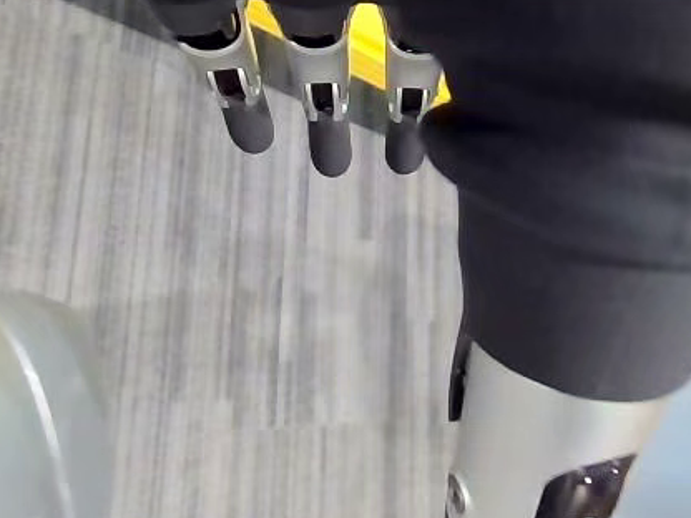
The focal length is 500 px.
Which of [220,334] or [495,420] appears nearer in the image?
[495,420]

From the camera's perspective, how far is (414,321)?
0.85 metres

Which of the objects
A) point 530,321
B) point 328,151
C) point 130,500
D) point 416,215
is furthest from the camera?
point 416,215

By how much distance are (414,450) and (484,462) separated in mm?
812

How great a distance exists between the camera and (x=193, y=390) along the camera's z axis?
0.65m

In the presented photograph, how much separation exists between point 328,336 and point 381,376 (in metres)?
0.12

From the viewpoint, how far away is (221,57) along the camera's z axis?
0.12 metres

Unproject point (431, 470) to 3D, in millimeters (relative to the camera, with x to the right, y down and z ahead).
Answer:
(144, 354, 848)

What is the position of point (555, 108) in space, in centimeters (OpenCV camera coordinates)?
(2.1, -1.5, 4.8)

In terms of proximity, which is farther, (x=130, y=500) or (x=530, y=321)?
(x=130, y=500)

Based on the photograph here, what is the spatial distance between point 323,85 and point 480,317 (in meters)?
0.11

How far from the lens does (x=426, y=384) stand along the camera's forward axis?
85.7cm

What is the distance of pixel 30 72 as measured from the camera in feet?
1.87

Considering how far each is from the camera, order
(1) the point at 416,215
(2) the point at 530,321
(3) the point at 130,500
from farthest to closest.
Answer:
1. (1) the point at 416,215
2. (3) the point at 130,500
3. (2) the point at 530,321

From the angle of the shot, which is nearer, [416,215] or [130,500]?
[130,500]

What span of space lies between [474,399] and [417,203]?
32.27 inches

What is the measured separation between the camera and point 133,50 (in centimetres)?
62.9

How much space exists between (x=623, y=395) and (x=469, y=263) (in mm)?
26

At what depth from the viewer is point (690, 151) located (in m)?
0.04

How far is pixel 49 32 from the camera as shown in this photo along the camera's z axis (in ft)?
1.91

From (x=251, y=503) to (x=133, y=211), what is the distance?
38.5cm

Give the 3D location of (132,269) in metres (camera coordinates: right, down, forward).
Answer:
(-0.236, 0.011, 0.616)

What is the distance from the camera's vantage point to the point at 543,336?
61mm
